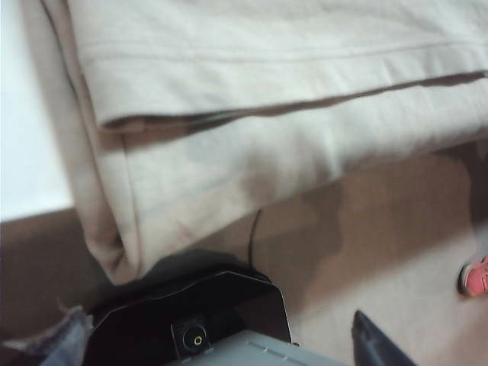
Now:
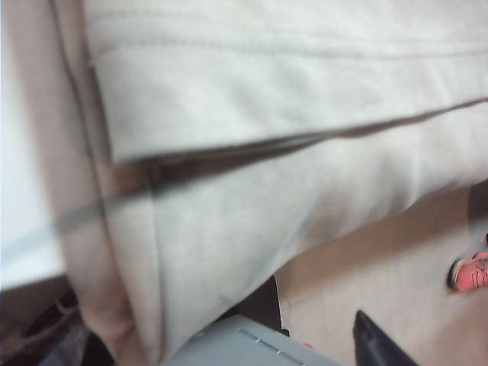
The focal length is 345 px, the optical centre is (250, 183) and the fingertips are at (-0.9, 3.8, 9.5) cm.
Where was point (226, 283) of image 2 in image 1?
[181, 213]
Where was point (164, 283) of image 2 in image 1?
[136, 206]
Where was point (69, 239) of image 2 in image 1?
[75, 181]
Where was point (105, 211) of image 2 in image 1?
[96, 162]
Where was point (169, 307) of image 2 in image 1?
[141, 223]
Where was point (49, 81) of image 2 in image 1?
[59, 87]
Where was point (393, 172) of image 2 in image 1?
[308, 143]
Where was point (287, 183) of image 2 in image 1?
[220, 146]
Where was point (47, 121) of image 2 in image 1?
[59, 109]
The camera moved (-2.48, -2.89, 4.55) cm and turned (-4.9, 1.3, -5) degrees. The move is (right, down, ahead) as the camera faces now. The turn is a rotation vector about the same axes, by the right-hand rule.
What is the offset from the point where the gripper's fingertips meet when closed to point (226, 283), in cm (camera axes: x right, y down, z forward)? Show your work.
Match in image 1: (181, 213)
Lens distortion: small
Without the rotation = (181, 213) rotated by (4.9, -1.3, 5) degrees = (172, 177)
Shift in y = 177 − 283 = -106 px
Pixels from centre = 177 − 183 = -6 px
Depth = (focal length × move down − pixels from centre × move ahead) / shift = (345 × (-2.89) − (-6) × 4.55) / (-106) = (-997.05 − (-27.3)) / (-106) = -969.75 / (-106) = 9.1 cm
Right of the camera = (x − centre x) × depth / focal length = (226 − 250) × 9.1 / 345 = -0.6 cm
Down from the camera = (y − centre y) × depth / focal length = (283 − 183) × 9.1 / 345 = 2.6 cm
Offset = (right, down, depth) − fingertips = (-0.6, 2.6, 9.1) − (-0.9, 3.8, 9.5) = (0.3, -1.2, -0.4) cm
Between the fingers? maybe
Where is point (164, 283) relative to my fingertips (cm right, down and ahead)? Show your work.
Match in image 1: (136, 206)
Lens distortion: small
Without the rotation = (136, 206) rotated by (4.9, -1.3, 5) degrees = (127, 166)
Shift in y = 166 − 283 = -117 px
Pixels from centre = 166 − 183 = -17 px
Depth = (focal length × move down − pixels from centre × move ahead) / shift = (345 × (-2.89) − (-17) × 4.55) / (-117) = (-997.05 − (-77.35)) / (-117) = -919.7 / (-117) = 7.9 cm
Right of the camera = (x − centre x) × depth / focal length = (164 − 250) × 7.9 / 345 = -2.0 cm
Down from the camera = (y − centre y) × depth / focal length = (283 − 183) × 7.9 / 345 = 2.3 cm
Offset = (right, down, depth) − fingertips = (-2.0, 2.3, 7.9) − (-0.9, 3.8, 9.5) = (-1.1, -1.5, -1.6) cm
Between the fingers? no
